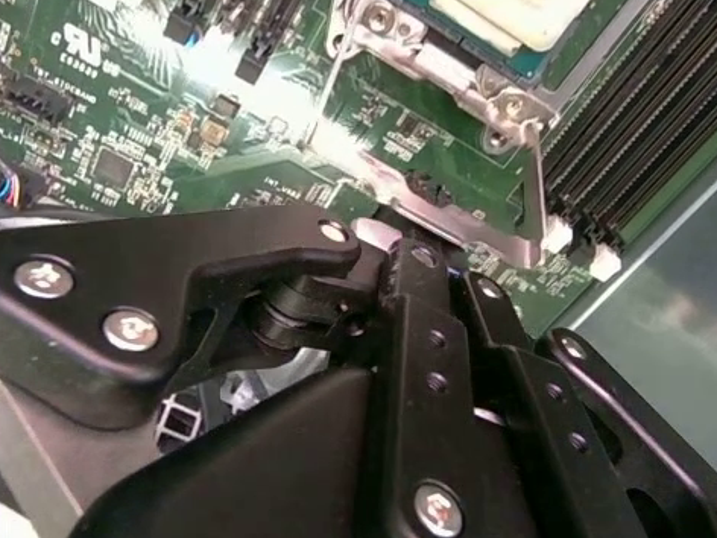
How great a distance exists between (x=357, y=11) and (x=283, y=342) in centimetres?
10.0

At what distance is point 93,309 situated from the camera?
0.070 m

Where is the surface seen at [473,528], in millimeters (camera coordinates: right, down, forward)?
(12, 27, 63)

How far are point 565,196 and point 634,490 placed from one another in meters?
0.110

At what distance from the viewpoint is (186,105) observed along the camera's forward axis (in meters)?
0.184

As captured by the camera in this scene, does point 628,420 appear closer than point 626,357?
Yes

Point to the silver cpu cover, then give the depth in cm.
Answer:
(494,93), 17.3 cm

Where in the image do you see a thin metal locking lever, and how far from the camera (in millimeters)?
(514, 250), 196 millimeters

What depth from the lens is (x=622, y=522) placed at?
73 millimetres

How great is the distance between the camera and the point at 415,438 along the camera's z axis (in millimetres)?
71

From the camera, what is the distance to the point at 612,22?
163 mm

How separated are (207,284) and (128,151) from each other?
12.5cm

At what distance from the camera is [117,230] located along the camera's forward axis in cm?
8.5

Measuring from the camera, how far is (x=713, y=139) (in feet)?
0.594

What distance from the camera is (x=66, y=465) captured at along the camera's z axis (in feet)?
0.209

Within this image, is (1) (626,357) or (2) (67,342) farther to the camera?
(1) (626,357)

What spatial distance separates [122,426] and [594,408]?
79mm

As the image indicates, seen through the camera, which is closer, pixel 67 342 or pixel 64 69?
pixel 67 342

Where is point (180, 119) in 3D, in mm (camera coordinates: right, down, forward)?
(-55, -46, 186)
